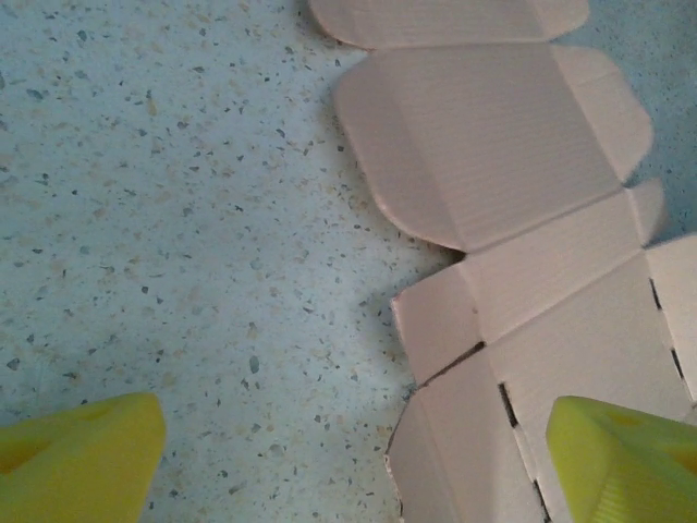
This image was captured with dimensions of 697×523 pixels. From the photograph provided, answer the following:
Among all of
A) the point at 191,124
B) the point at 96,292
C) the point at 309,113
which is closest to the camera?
the point at 96,292

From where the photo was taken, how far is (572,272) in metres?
0.231

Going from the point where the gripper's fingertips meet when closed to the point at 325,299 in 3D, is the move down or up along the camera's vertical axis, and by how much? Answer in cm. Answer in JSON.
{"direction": "up", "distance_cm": 2.0}

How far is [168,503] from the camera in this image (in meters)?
0.120

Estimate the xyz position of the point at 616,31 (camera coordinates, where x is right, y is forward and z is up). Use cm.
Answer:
(20.5, 32.0, 17.5)

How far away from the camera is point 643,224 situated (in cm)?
27.8

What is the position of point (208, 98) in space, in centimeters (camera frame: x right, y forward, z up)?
(-5.0, 15.2, 5.8)

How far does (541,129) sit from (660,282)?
0.430ft

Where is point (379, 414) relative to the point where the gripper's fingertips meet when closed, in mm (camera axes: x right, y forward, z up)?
(10, 64, -23)

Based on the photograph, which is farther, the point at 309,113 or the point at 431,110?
the point at 431,110

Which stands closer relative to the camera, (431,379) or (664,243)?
(431,379)

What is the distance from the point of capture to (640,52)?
1.092ft

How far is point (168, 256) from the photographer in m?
0.134

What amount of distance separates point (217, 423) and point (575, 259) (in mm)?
203

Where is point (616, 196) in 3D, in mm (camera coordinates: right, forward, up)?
(172, 270, 41)

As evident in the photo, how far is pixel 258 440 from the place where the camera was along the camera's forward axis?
0.135 m

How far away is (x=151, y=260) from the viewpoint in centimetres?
13.2

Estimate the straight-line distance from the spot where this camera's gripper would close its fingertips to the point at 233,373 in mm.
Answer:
58

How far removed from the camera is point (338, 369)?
6.04 inches

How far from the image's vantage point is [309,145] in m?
0.168

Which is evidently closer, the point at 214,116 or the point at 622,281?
the point at 214,116

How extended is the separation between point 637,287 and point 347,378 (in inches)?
8.21

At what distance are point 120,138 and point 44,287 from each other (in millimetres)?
51

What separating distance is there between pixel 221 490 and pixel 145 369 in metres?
0.043

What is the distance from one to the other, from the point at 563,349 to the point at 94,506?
20.9cm

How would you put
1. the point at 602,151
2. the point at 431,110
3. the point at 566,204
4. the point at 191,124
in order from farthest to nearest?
1. the point at 602,151
2. the point at 566,204
3. the point at 431,110
4. the point at 191,124

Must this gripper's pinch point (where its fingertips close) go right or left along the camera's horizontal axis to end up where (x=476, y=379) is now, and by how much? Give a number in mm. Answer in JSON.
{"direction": "right", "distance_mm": 54}
